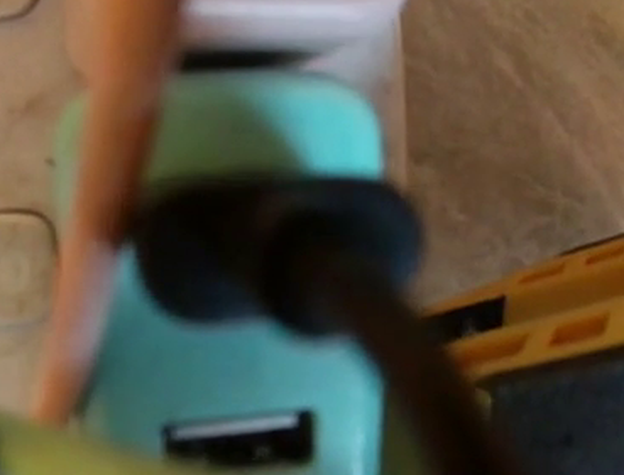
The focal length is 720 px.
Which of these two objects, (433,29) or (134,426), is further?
(433,29)

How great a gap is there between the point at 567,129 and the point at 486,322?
5.5cm

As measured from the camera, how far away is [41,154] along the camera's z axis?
0.089 metres

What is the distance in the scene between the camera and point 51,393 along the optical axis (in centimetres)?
5.4

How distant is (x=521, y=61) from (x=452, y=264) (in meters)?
0.044

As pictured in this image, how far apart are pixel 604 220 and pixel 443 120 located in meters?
0.045

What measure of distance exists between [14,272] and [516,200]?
9.8 cm

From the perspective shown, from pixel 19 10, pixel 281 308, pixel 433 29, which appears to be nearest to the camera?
pixel 281 308

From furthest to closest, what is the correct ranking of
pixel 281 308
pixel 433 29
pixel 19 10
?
pixel 433 29
pixel 19 10
pixel 281 308

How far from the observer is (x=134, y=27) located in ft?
0.168

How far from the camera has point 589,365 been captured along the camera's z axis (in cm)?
6.6

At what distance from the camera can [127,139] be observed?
0.051m

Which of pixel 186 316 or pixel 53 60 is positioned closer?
pixel 186 316

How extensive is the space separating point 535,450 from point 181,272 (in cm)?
4.3

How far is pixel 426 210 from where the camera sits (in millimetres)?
139

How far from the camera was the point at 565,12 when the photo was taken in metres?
0.139

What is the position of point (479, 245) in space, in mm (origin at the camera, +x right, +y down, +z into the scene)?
(34, 1, 142)

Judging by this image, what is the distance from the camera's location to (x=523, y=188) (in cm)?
14.2

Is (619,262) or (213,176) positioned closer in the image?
(213,176)

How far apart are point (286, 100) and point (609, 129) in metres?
0.113

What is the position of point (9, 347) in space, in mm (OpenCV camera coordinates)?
(-42, 15, 92)

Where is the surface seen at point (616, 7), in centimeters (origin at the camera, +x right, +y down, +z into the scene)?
(7.0, -5.1, 14.1)

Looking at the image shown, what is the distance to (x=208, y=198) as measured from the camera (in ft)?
0.169
